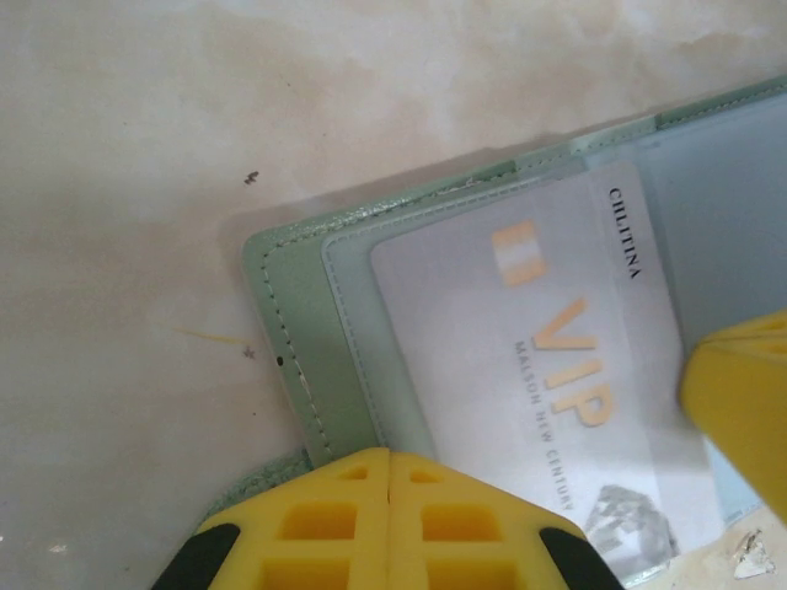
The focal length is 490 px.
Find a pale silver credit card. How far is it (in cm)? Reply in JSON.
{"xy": [531, 314], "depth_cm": 9.8}
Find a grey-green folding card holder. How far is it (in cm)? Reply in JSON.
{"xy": [708, 159], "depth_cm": 11.1}
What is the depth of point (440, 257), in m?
0.093
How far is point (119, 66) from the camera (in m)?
0.080
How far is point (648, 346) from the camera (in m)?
0.106
